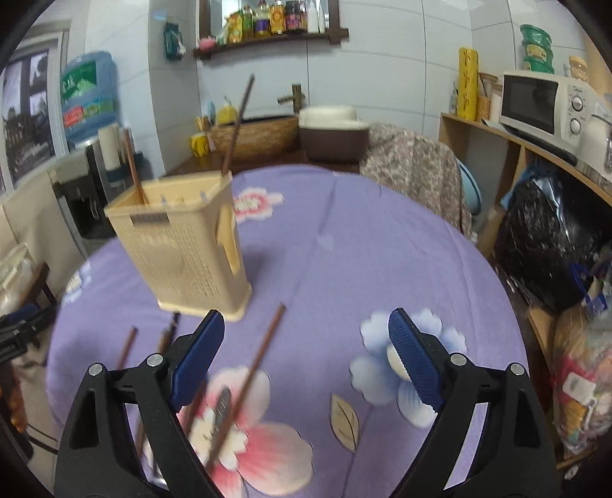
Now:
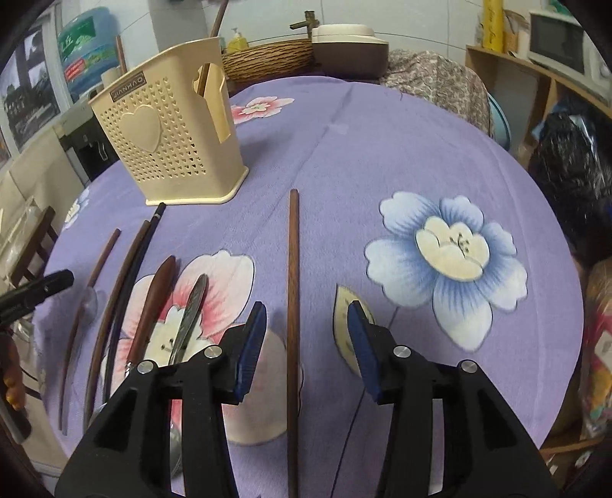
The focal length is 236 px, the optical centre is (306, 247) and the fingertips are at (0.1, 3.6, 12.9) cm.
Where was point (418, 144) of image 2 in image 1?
[393, 256]
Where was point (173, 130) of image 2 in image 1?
[194, 265]
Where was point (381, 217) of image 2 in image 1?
[361, 338]
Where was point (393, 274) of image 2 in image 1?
[369, 383]
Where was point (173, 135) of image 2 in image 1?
[193, 268]
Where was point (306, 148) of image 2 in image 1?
[299, 266]
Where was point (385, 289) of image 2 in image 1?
[364, 394]
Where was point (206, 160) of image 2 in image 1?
[221, 287]
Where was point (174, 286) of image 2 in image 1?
[204, 390]
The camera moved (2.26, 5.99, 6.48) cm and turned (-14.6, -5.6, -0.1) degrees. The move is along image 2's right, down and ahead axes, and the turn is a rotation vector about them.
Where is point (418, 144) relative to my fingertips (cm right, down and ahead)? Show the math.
Same point in image 1: (393, 256)
Lens distortion: too large to triangulate
Depth by eye ≈ 25.4 cm
Right of the camera ≈ 14.2 cm
Down from the camera ≈ -13.0 cm
Offset = (right, down, depth) - fingertips = (14.2, -13.0, 25.4) - (0.1, 3.6, 12.9) = (14.1, -16.6, 12.5) cm
Would the fingertips close on that exact spot? no
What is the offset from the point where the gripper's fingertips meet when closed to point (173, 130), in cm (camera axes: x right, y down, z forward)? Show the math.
Same point in image 1: (194, 265)
Lens distortion: too large to triangulate
Depth by eye ≈ 15.7 cm
Right of the camera ≈ -11.2 cm
Down from the camera ≈ -9.8 cm
Offset = (right, down, depth) - fingertips = (-11.2, -9.8, 15.7) - (0.1, 3.6, 12.9) = (-11.3, -13.4, 2.8) cm
Would the fingertips close on that exact spot? no
